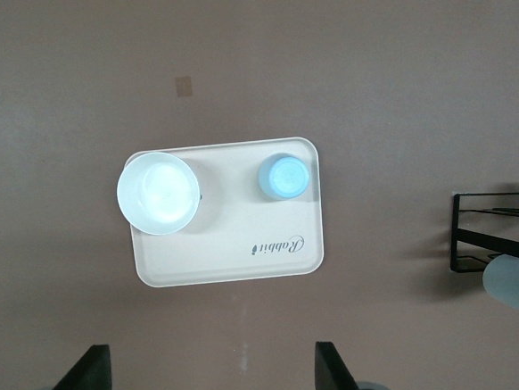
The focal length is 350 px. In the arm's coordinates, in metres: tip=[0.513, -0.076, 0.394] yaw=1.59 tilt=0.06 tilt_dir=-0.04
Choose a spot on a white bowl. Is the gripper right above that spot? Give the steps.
White bowl: at (157, 187)
Going straight down, the gripper lands at: (231, 219)
Error right in the image ~ -0.113 m
Error up in the image ~ 0.054 m
Image right, in the arm's axes = (cos(yaw), sin(yaw)) = (cos(1.59), sin(1.59)) = (-0.019, 1.000)
Image up, in the arm's axes = (-sin(yaw), cos(yaw)) = (-1.000, -0.019)
Move = error right * image right + error up * image up = -0.113 * (-0.019, 1.000) + 0.054 * (-1.000, -0.019) = (-0.052, -0.114) m
New position = tip + move = (0.513, -0.076) + (-0.052, -0.114) = (0.461, -0.190) m
Distance to move = sqrt((-0.052)**2 + (-0.114)**2) = 0.125 m
Lined up (within 0.02 m)? 0.125 >= 0.02, so no
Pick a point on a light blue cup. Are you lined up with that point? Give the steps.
Light blue cup: at (284, 178)
Going straight down, the gripper lands at: (231, 219)
Error right in the image ~ 0.073 m
Error up in the image ~ 0.068 m
Image right, in the arm's axes = (cos(yaw), sin(yaw)) = (cos(1.59), sin(1.59)) = (-0.019, 1.000)
Image up, in the arm's axes = (-sin(yaw), cos(yaw)) = (-1.000, -0.019)
Move = error right * image right + error up * image up = 0.073 * (-0.019, 1.000) + 0.068 * (-1.000, -0.019) = (-0.069, 0.072) m
New position = tip + move = (0.513, -0.076) + (-0.069, 0.072) = (0.444, -0.004) m
Distance to move = sqrt((-0.069)**2 + 0.072**2) = 0.100 m
Lined up (within 0.02 m)? 0.100 >= 0.02, so no
